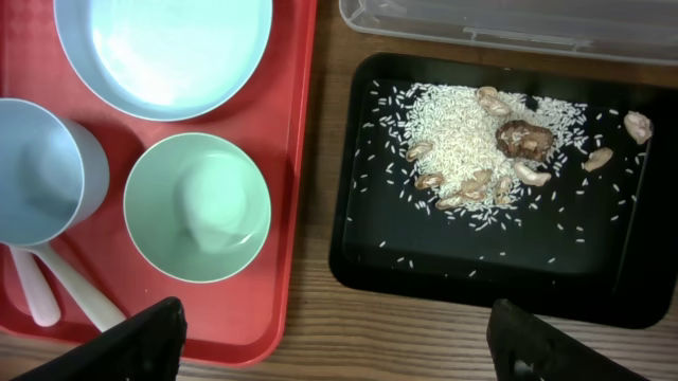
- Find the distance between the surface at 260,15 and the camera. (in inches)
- 11.4 inches
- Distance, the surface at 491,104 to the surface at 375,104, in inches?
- 3.8 inches
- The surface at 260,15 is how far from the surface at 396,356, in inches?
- 13.0 inches
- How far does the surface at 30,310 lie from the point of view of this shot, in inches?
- 13.2 inches
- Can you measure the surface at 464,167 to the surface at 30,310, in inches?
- 17.2 inches
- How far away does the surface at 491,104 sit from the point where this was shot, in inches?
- 11.3 inches
